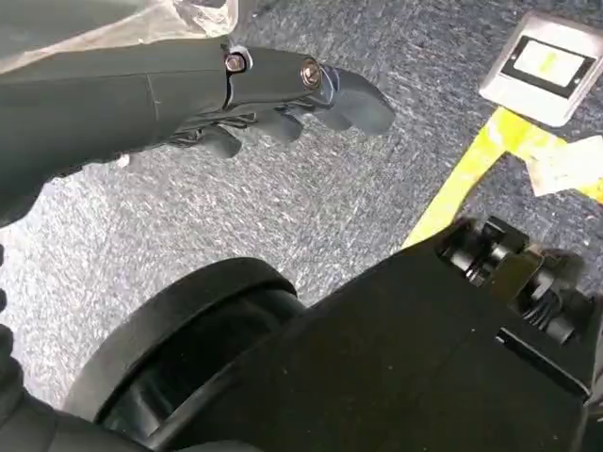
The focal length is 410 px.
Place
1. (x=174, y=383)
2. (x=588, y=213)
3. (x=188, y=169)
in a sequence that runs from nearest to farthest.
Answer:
(x=174, y=383), (x=588, y=213), (x=188, y=169)

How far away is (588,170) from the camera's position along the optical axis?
0.518m

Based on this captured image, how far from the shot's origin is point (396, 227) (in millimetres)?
640

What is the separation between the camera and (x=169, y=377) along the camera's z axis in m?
0.131

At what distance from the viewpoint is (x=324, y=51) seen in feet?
2.274

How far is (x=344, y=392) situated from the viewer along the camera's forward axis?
0.421 feet

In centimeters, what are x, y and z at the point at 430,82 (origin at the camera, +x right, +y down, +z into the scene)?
(19.0, -21.3, 60.8)

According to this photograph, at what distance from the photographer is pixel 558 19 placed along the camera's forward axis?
1.734 feet

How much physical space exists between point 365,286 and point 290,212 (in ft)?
1.897

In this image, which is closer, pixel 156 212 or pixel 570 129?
pixel 570 129

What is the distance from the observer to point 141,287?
96.1 cm

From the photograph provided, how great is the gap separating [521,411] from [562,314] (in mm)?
86

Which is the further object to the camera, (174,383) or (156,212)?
(156,212)

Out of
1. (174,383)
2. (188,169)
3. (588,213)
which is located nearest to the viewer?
(174,383)

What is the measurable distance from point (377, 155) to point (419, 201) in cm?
10.0

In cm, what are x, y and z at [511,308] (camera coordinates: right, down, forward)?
(9.2, 3.6, 18.1)

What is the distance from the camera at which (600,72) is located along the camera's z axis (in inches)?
20.06

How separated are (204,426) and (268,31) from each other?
765 millimetres

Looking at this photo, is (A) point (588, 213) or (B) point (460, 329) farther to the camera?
(A) point (588, 213)

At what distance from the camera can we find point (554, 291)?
0.204 m

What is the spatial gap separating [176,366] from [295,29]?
71.2 centimetres

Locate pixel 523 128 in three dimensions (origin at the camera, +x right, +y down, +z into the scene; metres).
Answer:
(0.294, -0.130, 0.550)

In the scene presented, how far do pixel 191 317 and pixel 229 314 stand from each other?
14 mm
